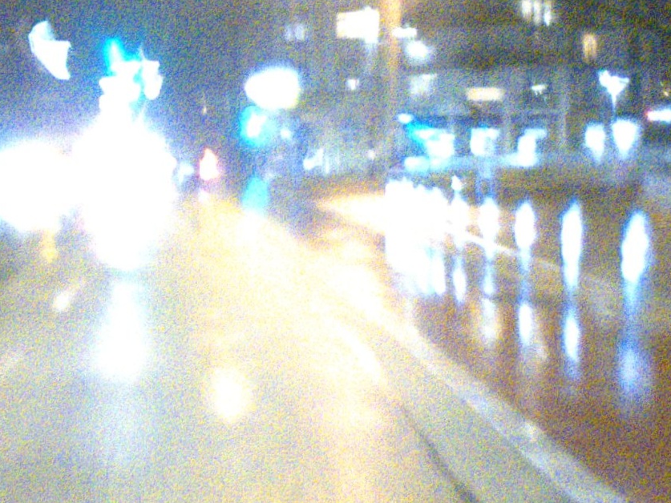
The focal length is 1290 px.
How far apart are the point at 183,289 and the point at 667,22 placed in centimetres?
3788

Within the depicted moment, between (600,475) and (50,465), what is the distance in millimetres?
2587

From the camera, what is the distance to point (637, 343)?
43.4 ft

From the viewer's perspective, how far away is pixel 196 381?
26.4 ft

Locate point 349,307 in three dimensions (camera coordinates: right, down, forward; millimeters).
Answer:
(120, 482, 11990)

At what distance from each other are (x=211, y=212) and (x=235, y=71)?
241 inches

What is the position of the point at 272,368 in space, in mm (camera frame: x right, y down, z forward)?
(-415, 728, 8518)

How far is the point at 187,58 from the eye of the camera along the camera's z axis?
56.8 metres

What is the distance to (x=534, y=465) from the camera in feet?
20.5

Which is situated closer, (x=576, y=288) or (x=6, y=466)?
(x=6, y=466)

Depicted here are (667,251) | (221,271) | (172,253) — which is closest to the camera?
(667,251)

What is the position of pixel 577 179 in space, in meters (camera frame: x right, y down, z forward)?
(2.77, -0.79, 15.10)

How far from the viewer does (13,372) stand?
27.2 ft

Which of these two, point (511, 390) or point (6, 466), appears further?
point (511, 390)

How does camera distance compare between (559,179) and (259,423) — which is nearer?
(259,423)

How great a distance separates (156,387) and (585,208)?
8337 millimetres

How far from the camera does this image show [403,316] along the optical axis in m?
11.3

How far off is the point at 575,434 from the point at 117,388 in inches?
107

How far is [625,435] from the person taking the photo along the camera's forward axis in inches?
268

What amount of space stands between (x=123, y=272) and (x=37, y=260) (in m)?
1.60

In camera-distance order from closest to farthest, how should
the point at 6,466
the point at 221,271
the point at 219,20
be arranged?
the point at 6,466 → the point at 221,271 → the point at 219,20

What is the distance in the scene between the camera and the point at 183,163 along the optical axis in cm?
4402

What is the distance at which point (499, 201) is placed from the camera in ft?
62.6
